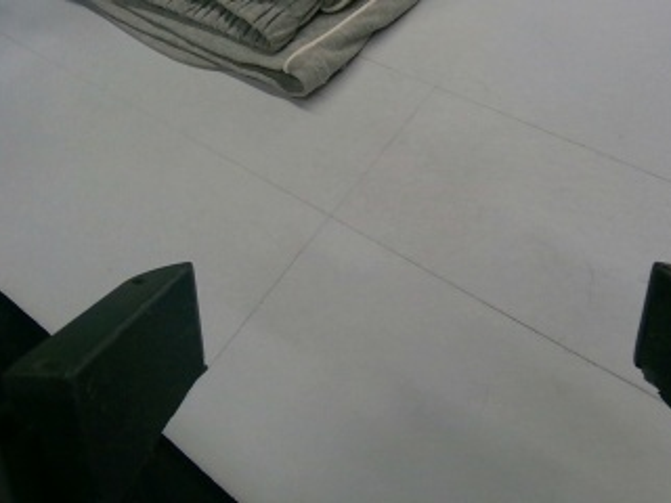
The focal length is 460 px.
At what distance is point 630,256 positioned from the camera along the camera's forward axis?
0.578 feet

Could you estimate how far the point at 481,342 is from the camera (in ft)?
0.560

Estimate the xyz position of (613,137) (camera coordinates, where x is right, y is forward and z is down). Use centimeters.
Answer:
(13.1, 20.3, -5.4)

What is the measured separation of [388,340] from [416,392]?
2.2 centimetres

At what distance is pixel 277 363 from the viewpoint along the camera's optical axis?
18.1cm

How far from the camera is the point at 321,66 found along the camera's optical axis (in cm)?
23.3

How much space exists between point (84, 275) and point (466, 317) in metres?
0.169

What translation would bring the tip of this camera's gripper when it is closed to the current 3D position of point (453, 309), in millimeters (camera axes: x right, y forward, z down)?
(29, 67, 17)

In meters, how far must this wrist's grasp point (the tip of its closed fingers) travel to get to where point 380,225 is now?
0.092

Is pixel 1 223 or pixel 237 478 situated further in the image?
pixel 1 223

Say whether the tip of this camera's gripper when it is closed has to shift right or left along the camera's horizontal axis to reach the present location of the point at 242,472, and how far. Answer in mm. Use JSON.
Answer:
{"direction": "left", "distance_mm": 51}

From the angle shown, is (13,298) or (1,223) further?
(1,223)

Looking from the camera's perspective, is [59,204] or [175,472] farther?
[59,204]

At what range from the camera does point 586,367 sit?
16.0 centimetres

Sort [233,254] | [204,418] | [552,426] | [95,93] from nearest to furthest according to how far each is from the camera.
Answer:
1. [552,426]
2. [204,418]
3. [233,254]
4. [95,93]

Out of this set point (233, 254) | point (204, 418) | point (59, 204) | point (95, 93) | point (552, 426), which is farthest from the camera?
point (95, 93)

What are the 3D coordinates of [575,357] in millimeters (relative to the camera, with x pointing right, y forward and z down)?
(89, 162, 39)

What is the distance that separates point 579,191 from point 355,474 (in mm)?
150

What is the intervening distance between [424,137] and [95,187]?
165mm

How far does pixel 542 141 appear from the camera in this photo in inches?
8.20

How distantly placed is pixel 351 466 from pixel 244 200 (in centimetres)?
12.6

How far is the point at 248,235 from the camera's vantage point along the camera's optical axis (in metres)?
0.210

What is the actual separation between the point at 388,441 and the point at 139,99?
0.223 m

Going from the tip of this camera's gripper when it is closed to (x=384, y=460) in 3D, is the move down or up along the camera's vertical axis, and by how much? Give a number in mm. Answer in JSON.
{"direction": "down", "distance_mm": 66}

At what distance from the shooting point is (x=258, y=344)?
18.5 centimetres

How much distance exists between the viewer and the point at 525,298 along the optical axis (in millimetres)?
175

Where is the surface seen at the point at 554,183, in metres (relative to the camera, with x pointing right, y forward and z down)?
(0.099, 0.197, -0.031)
